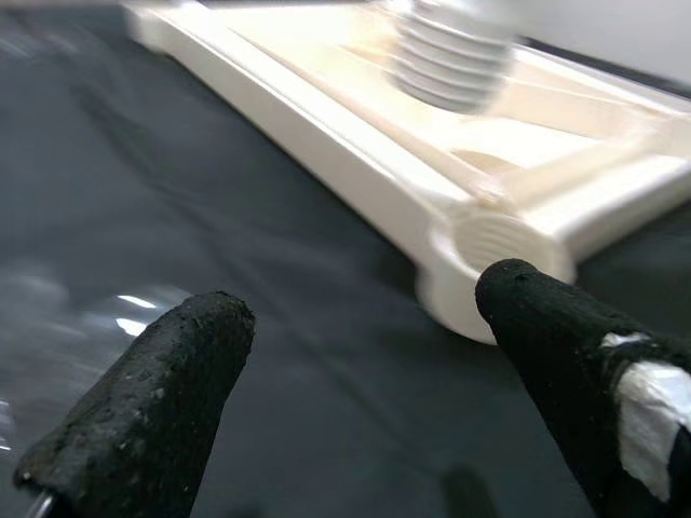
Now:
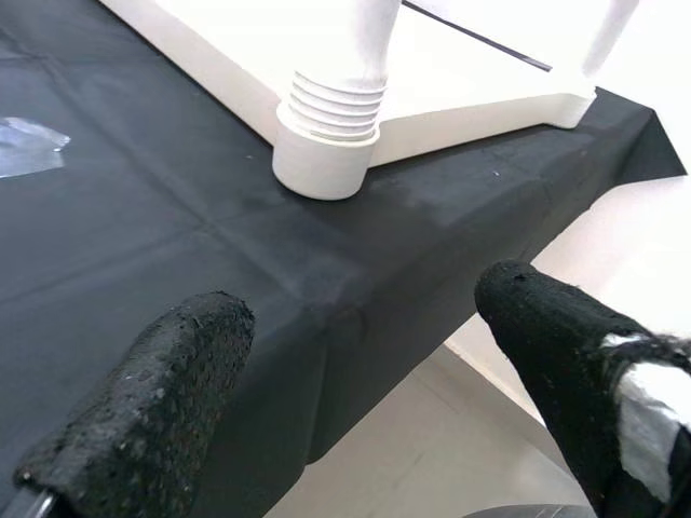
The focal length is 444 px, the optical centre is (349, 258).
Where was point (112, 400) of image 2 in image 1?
on the gripper
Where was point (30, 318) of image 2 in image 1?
out of view
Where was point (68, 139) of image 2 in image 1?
hidden
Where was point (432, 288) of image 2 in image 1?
hidden
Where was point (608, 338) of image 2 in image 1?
on the gripper
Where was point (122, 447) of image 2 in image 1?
on the gripper
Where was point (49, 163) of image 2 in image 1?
hidden
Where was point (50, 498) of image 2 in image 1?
on the gripper
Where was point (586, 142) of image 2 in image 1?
out of view
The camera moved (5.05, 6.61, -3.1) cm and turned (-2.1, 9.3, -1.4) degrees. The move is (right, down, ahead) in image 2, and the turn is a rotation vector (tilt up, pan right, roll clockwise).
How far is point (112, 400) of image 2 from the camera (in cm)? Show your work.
Same point in image 1: it moves with the camera, so can't triangulate
Depth ≈ 6.0 cm
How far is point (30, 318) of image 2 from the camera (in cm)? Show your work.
Same point in image 1: out of view, so can't triangulate
Depth ≈ 14.0 cm
